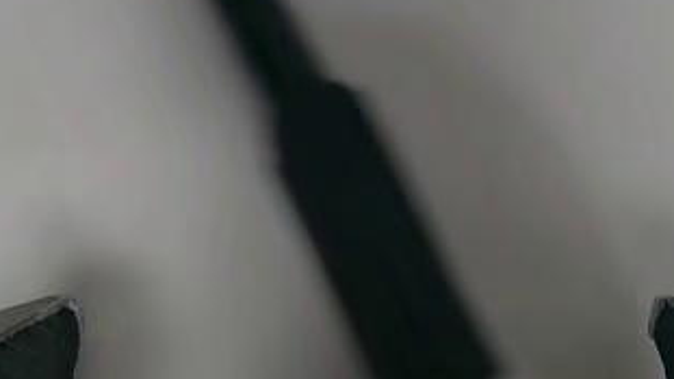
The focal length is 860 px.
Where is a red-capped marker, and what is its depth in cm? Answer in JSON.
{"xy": [423, 345], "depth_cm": 10.2}
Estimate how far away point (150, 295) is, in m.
0.108
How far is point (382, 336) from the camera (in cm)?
10.3
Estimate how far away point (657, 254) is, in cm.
11.0
